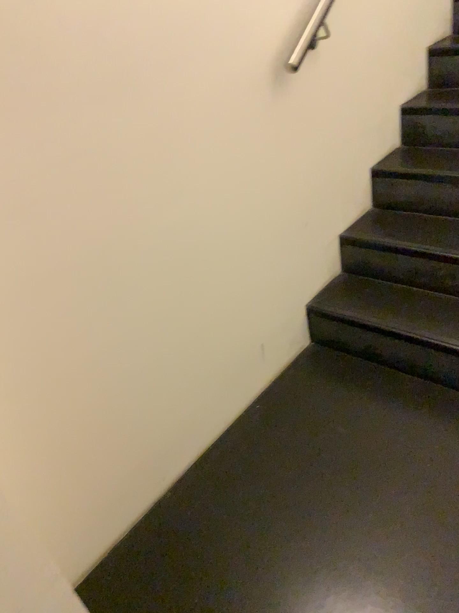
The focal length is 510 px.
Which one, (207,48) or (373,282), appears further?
(373,282)

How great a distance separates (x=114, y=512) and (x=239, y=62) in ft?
4.19

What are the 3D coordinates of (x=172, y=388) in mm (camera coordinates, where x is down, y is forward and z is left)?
(255, 1479, 163)

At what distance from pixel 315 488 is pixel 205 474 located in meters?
0.34

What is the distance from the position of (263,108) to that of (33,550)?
1248 mm

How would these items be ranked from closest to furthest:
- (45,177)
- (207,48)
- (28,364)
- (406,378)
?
(45,177) < (28,364) < (207,48) < (406,378)

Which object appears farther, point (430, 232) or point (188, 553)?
point (430, 232)

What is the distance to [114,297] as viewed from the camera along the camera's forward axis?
1.24 metres

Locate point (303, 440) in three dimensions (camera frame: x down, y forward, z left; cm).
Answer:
(45, 162, -24)

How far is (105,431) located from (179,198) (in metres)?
0.63

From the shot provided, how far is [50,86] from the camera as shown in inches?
39.3

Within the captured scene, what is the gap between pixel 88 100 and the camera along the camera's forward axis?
1063mm

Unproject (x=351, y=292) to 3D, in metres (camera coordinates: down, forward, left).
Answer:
(-0.03, 1.96, -0.47)

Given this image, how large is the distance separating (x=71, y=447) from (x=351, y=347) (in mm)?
1071

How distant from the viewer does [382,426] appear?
161 cm

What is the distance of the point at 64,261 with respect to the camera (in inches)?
43.8

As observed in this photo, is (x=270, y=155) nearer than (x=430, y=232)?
Yes

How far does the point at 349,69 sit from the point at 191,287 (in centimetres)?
99

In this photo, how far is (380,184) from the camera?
2088 millimetres

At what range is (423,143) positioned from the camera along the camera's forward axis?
2107 mm

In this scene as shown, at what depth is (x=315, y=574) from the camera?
126cm

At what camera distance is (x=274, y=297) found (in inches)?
69.6

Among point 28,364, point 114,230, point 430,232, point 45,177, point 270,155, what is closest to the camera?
point 45,177
